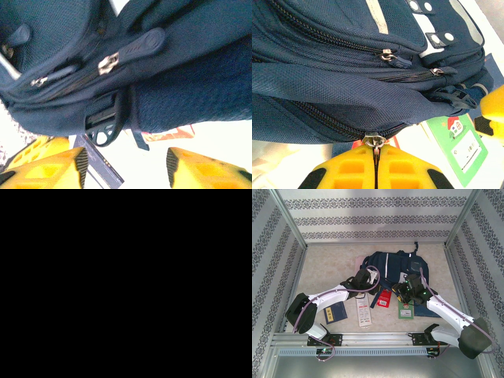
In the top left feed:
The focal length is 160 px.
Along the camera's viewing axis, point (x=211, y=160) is 0.072m out.
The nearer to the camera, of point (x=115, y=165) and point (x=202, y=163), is point (x=202, y=163).
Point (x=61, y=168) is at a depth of 0.067m.
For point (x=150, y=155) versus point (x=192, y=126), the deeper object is point (x=150, y=155).
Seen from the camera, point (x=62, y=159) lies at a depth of 0.074m.
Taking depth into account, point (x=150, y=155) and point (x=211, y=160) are 0.208m apart.
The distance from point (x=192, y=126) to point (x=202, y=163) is 0.122m.
